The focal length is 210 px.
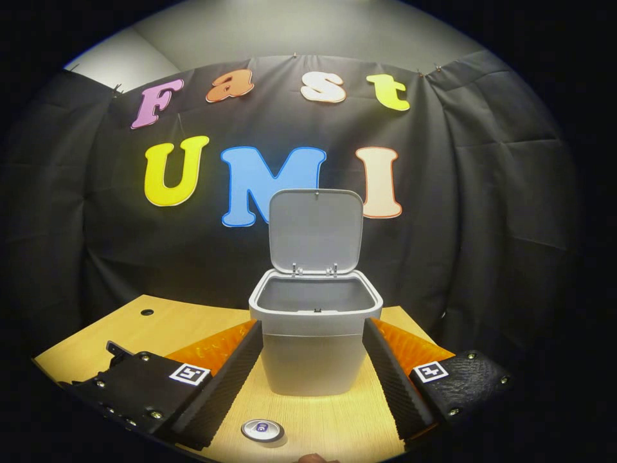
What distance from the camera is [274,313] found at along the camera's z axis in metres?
0.24

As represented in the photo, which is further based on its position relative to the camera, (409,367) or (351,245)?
(351,245)

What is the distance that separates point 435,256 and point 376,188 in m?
0.39

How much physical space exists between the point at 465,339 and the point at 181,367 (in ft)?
3.08

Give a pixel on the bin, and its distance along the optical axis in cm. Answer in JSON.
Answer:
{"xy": [312, 360], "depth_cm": 25.2}

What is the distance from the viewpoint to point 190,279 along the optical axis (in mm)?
658

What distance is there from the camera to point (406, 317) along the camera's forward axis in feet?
2.01

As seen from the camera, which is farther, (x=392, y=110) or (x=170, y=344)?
(x=392, y=110)

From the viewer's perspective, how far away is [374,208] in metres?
0.67

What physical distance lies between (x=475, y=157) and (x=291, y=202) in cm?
74.7

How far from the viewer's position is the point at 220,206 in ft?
2.09

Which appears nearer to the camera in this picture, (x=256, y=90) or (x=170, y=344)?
(x=170, y=344)

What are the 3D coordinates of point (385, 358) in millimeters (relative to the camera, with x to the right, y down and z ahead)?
(43, 80, 86)

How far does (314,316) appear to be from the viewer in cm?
23.7

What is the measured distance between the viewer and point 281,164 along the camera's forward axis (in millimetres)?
636

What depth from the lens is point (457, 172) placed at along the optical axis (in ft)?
2.10

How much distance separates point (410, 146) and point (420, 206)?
26.8 centimetres

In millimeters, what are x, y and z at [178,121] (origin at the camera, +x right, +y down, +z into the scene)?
(-533, -516, 587)
